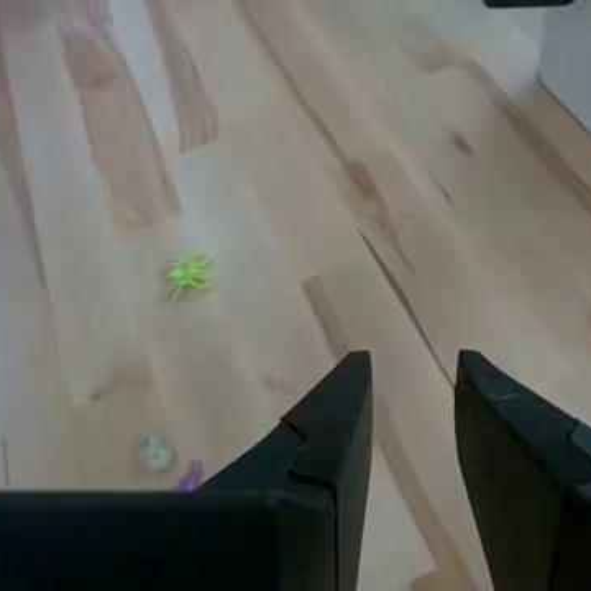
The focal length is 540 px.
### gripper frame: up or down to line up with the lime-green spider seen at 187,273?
Down

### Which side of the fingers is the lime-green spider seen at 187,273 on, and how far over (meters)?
Left by 0.115 meters

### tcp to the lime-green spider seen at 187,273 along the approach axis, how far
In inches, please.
Approx. 7.4 inches

